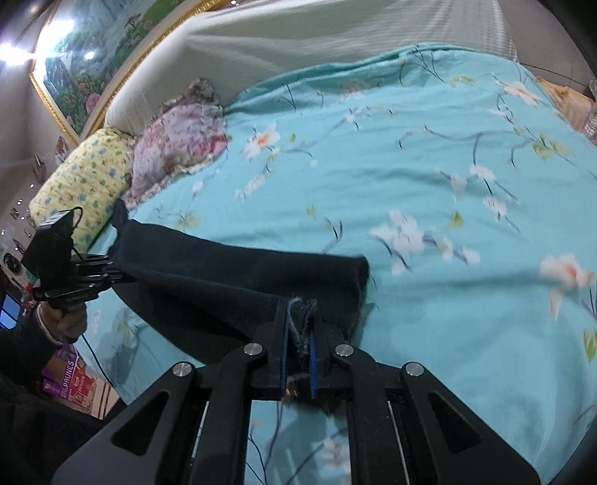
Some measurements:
Prompt: Is the point at 262,305 more distant from the camera than 21 centimetres?
Response: no

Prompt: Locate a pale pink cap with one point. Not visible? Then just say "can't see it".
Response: can't see it

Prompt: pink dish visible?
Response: no

Prompt: Where in the image do you see the pants, and how far from the camera (in centimetres)? Not visible? Then just say "can't see it".
Response: 231,276, 20.9 centimetres

